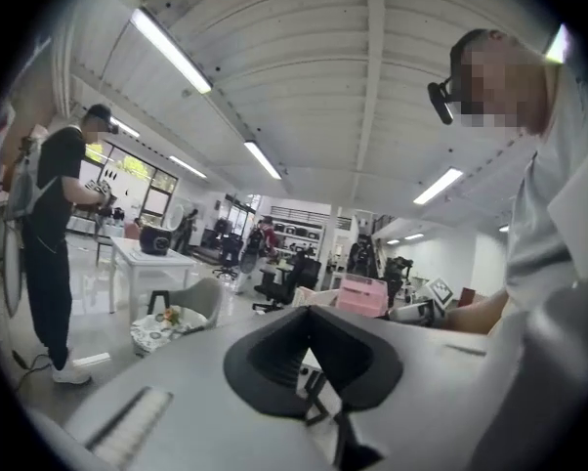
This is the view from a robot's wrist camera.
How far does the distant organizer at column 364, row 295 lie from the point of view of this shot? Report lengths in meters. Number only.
0.724

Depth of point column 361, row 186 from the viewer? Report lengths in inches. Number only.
122.7

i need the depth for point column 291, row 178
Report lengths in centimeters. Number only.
374.4

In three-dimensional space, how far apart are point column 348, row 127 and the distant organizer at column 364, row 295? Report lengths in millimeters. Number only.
2091

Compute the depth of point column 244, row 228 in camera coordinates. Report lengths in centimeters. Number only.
467.1

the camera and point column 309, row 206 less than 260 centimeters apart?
No

